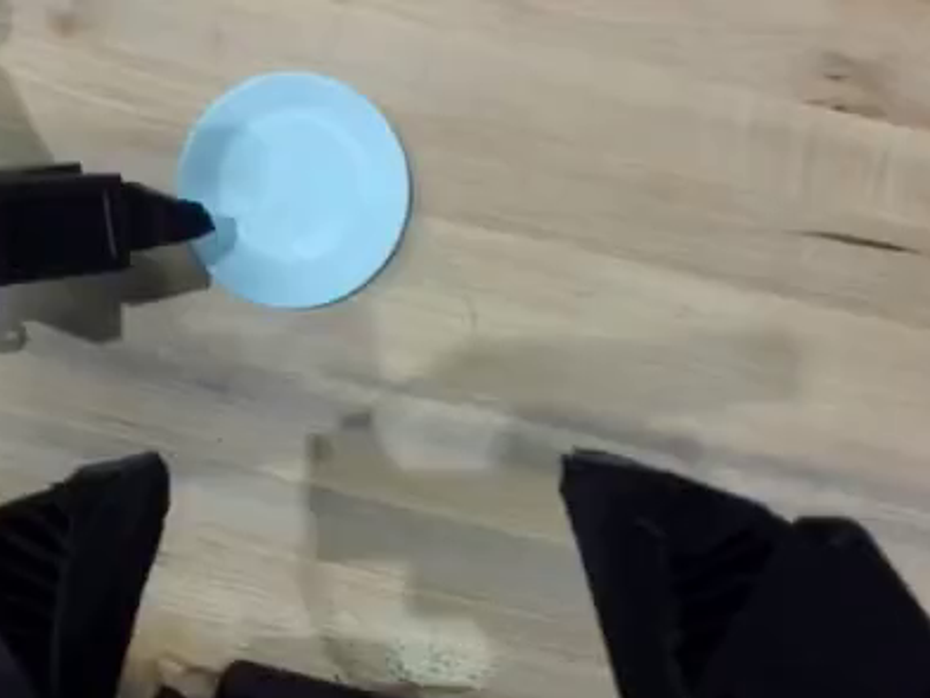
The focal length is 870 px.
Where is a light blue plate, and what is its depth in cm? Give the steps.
Location: (292, 162)
Edges: (178, 190), (410, 190)
Size in pixels = 410 - 178 = 232 px
Real size ≈ 11.5 cm
Depth = focal length · real size / size in pixels = 870 · 11.5 / 232 = 43.1 cm
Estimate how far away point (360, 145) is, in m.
0.42
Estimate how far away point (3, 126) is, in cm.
43.8
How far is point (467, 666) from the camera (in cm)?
44.3
